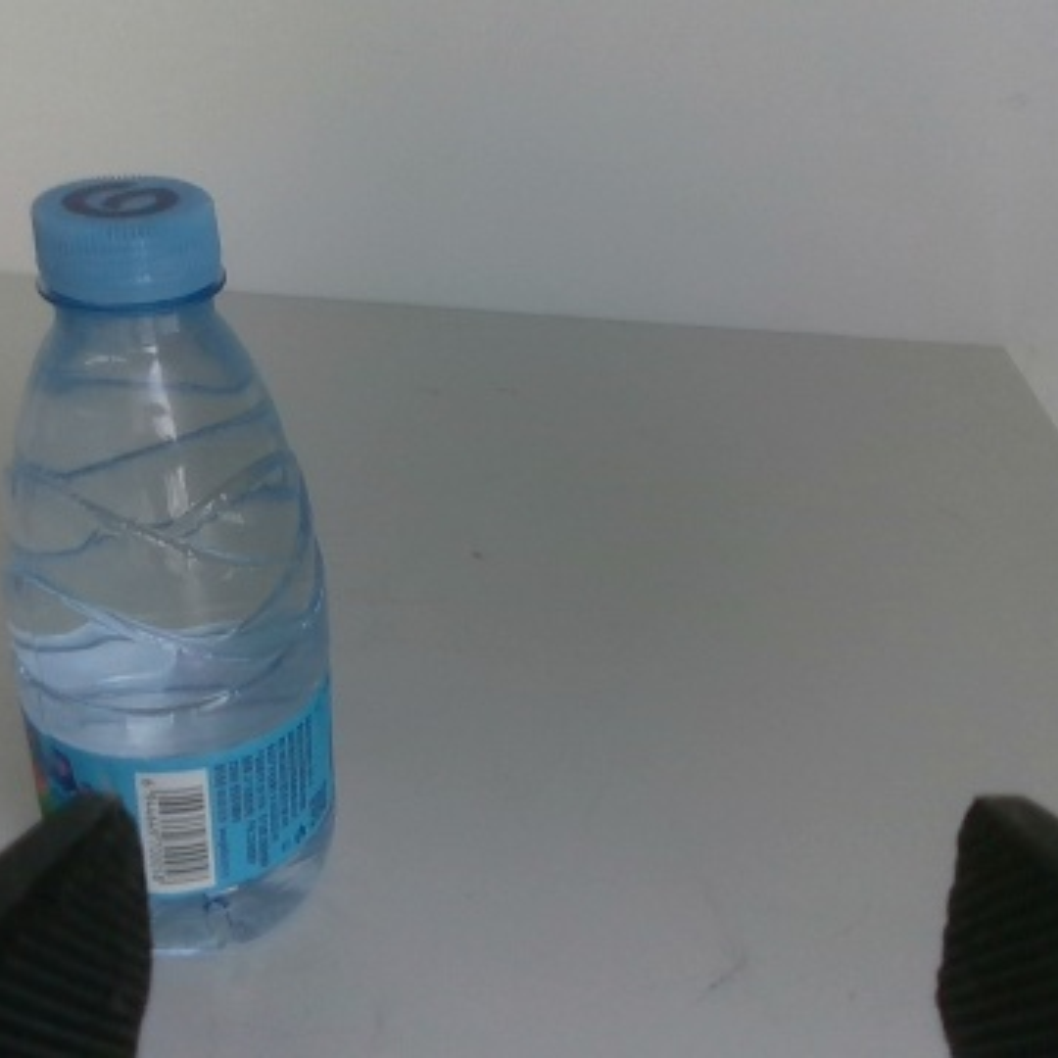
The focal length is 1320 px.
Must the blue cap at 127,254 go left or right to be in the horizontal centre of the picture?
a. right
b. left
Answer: a
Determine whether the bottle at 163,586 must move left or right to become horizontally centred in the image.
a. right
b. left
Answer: a
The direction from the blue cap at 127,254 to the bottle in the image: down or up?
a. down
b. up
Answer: a
